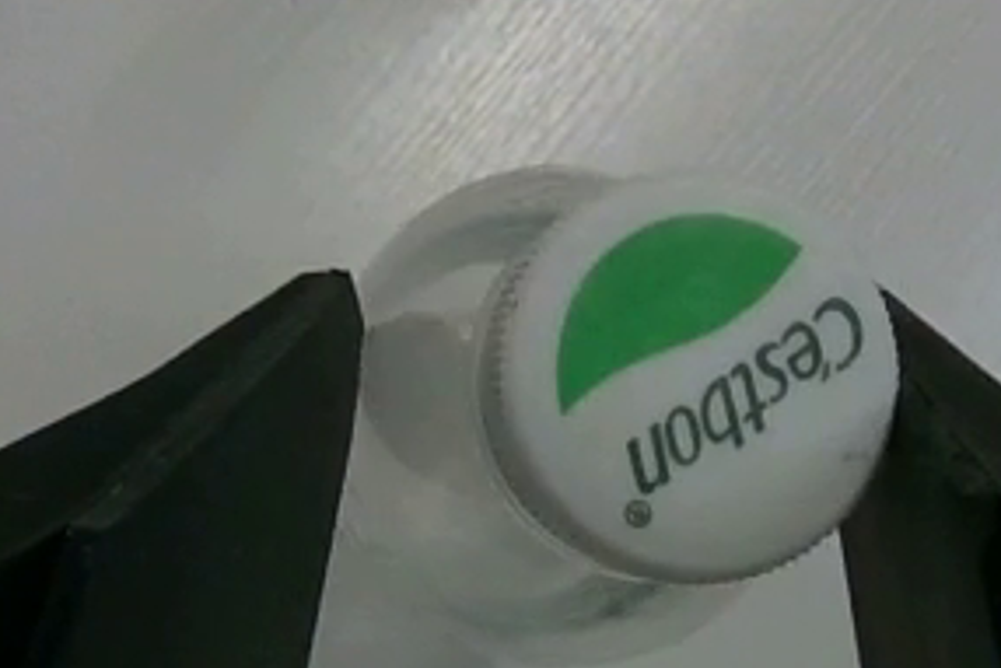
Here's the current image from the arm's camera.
Prompt: width of the white cap (millimetres)? A rough figure will do.
Response: about 34 mm

Prompt: distance camera the white cap
Report lengths in millimetres. A rough figure will do.
Response: about 104 mm

